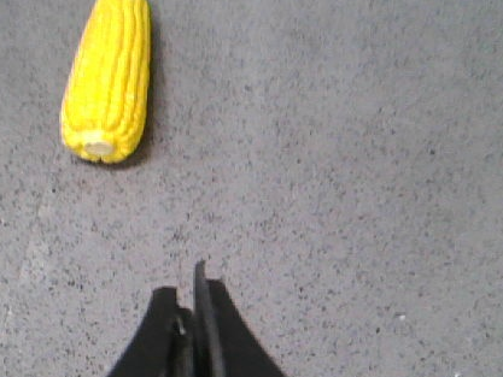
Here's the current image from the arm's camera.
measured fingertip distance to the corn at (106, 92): 250 millimetres
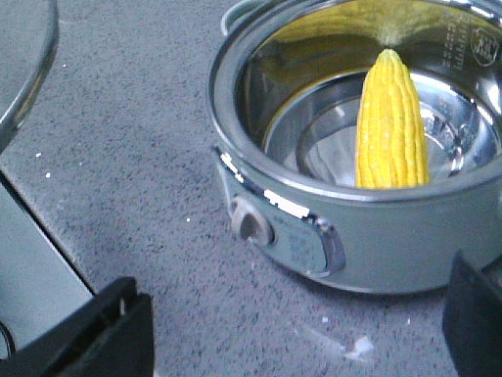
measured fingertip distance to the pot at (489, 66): 317 millimetres
